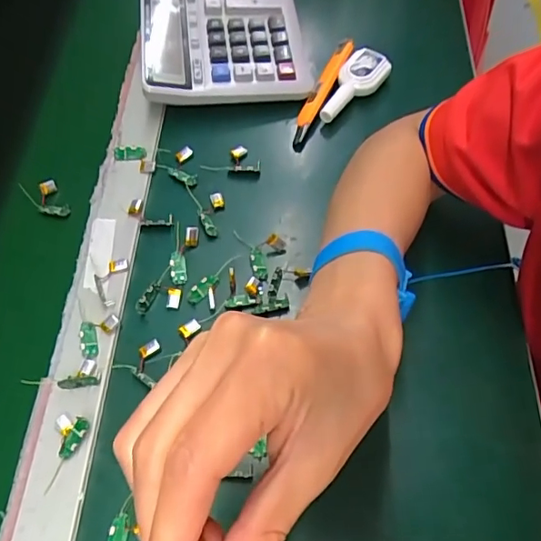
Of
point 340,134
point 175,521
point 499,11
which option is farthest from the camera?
point 499,11

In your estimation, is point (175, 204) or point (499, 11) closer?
point (175, 204)

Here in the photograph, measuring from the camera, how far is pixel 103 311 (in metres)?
0.391

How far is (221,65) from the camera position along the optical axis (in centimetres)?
46.7

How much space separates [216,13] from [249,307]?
30.4cm

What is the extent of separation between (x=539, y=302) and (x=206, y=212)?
0.838 ft

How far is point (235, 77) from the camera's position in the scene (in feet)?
1.535

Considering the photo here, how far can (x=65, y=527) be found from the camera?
327 millimetres

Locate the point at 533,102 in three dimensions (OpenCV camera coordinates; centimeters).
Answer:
(14.4, -9.2, 28.2)

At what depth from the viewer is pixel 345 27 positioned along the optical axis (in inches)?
26.93

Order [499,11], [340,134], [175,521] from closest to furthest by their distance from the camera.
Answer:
[175,521], [340,134], [499,11]

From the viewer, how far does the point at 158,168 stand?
453 millimetres

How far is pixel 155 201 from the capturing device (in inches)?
17.29

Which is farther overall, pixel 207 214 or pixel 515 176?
pixel 207 214

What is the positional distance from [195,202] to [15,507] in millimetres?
253

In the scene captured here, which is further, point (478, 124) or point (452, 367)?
point (452, 367)

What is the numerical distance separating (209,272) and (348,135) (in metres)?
0.191

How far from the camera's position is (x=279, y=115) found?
480mm

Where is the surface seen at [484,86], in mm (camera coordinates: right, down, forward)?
(129, -111, 311)

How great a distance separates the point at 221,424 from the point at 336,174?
0.358 meters

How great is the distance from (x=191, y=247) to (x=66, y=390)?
0.141m

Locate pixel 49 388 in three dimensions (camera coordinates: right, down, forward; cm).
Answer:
(-15.7, 8.4, 36.6)

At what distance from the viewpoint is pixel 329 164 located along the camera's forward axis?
0.476m
